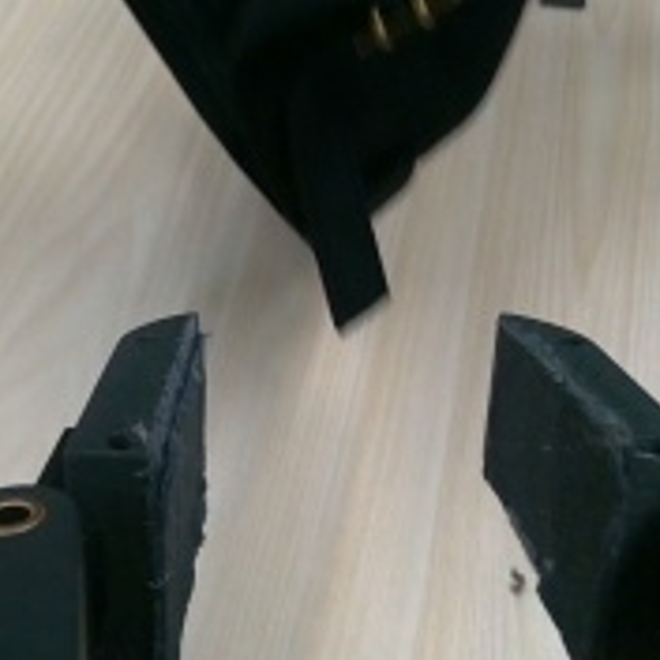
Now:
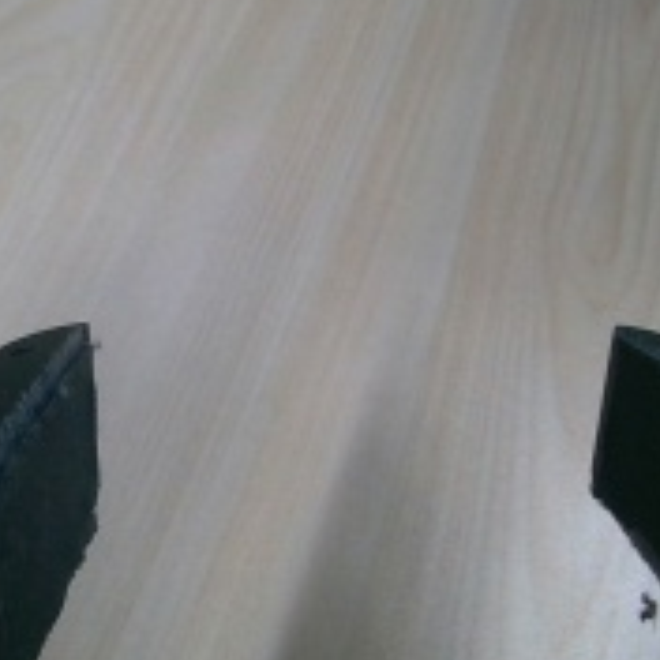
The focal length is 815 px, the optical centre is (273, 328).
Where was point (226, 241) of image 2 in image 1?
[232, 552]
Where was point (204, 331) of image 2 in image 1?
[220, 649]
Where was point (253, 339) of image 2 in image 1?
[262, 653]
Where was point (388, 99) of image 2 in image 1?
[362, 386]
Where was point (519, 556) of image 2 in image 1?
out of view
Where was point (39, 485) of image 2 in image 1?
on the gripper
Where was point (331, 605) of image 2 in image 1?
out of view
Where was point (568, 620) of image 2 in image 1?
out of view
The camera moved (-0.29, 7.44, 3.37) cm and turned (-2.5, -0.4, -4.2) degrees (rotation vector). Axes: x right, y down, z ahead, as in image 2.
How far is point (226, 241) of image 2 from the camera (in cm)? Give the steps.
In image 1: (232, 552)
Lens distortion: small
With the camera's turn undone = (232, 552) rotated by (2.5, 0.4, 4.2) degrees = (223, 511)
Parallax in y = 511 - 241 = 270 px
Pixels from centre = 511 - 328 = 183 px
Depth = (focal length * move down - pixels from centre * move ahead) / parallax = (815 * 7.44 - 183 * 3.37) / 270 = (6063.6 - 616.71) / 270 = 5446.89 / 270 = 20.2 cm
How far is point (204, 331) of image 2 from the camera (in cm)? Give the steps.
In image 1: (220, 649)
Lens distortion: small
With the camera's turn undone = (220, 649) rotated by (2.5, 0.4, 4.2) degrees = (205, 604)
Parallax in y = 604 - 331 = 273 px
Pixels from centre = 604 - 328 = 276 px
Depth = (focal length * move down - pixels from centre * move ahead) / parallax = (815 * 7.44 - 276 * 3.37) / 273 = (6063.6 - 930.12) / 273 = 5133.48 / 273 = 18.8 cm
